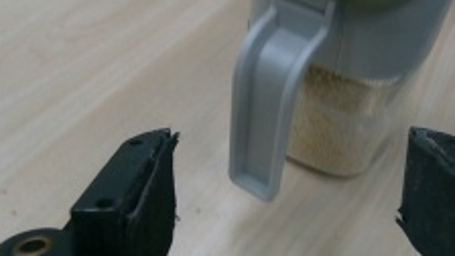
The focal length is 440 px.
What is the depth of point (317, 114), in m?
0.189
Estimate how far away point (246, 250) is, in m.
0.193
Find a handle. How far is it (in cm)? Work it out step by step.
Position in the image: (293, 29)
Edges: (234, 76), (295, 97)
Size in the image = sqrt((295 - 234)^2 + (97 - 76)^2) = 65 px
Physical size: about 2.2 cm
Depth = focal length * physical size / size in the image = 440 * 2.2 / 65 = 14.9 cm
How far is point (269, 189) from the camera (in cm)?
17.7
